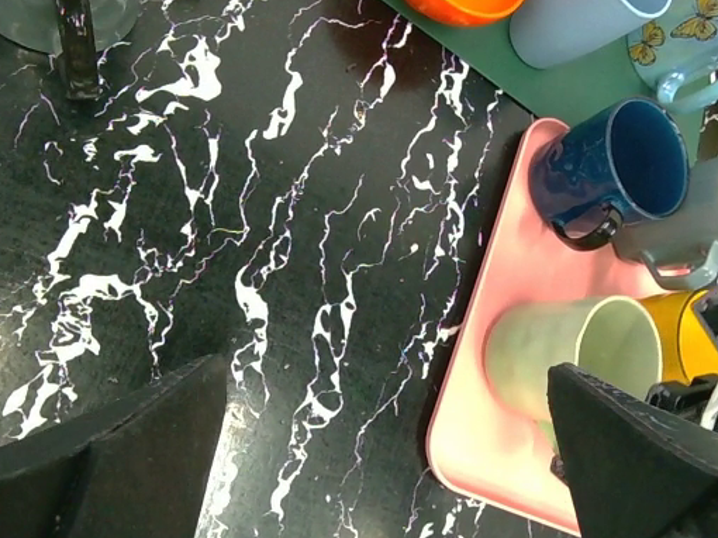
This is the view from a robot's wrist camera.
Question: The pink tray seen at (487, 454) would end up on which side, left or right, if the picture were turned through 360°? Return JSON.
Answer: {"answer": "right"}

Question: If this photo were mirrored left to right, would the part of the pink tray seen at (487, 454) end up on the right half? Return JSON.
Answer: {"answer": "no"}

